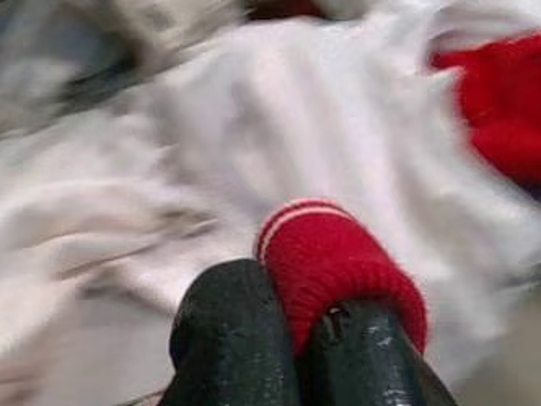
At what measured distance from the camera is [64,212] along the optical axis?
26.1cm

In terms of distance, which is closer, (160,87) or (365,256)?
(365,256)

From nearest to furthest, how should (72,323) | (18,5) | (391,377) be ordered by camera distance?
(391,377)
(72,323)
(18,5)

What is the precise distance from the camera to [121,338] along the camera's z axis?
0.23 meters

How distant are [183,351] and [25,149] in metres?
0.28

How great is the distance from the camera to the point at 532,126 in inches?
15.48

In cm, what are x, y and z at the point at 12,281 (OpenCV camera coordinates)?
(-9.4, 2.8, 23.5)

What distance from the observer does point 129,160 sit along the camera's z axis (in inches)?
12.32

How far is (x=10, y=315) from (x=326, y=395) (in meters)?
0.18

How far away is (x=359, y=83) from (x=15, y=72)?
0.17 meters

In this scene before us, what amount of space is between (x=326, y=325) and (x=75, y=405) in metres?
0.16

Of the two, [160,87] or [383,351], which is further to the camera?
[160,87]

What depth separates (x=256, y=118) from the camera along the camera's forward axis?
301mm

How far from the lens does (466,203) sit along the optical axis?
0.940 ft

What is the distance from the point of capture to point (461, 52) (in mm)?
439

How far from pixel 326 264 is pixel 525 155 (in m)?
0.30

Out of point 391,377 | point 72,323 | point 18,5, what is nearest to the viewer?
point 391,377

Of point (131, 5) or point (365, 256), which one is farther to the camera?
point (131, 5)

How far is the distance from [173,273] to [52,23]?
5.83 inches

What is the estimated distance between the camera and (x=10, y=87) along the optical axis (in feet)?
1.09

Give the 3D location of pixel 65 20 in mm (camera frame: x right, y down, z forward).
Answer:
(-101, -90, 328)

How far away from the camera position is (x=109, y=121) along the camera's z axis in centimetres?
33.3

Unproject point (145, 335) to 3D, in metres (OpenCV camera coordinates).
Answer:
(-0.045, 0.048, 0.237)
